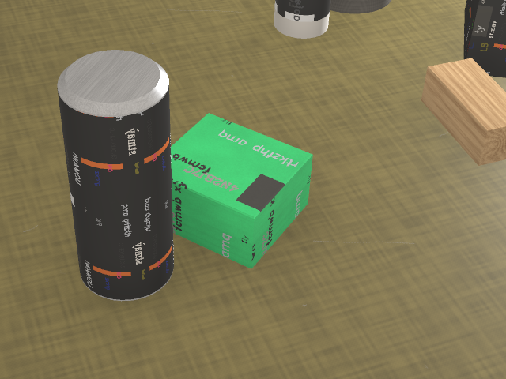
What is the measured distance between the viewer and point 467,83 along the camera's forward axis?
633mm

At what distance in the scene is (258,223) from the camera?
51.6 cm

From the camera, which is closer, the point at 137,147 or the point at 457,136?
the point at 137,147

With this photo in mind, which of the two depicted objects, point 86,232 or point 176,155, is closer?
point 86,232

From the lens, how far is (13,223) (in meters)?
0.555

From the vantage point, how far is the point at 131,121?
42.9 cm

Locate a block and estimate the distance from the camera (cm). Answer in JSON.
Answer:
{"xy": [469, 107], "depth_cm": 61.2}

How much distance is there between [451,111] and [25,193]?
0.942 ft

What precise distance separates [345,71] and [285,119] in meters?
0.078

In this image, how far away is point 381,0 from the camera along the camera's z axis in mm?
758

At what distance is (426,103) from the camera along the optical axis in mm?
660

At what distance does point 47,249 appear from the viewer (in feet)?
1.771

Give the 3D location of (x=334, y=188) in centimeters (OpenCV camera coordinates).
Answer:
(5.2, -0.1, 59.0)

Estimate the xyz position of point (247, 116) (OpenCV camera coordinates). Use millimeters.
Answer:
(-4, -51, 645)

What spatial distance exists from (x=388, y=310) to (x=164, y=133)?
16.4 cm

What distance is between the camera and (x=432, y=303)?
519mm

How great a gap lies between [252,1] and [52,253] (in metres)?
0.320

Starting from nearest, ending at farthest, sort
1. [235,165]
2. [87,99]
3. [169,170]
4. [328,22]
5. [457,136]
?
[87,99], [169,170], [235,165], [457,136], [328,22]
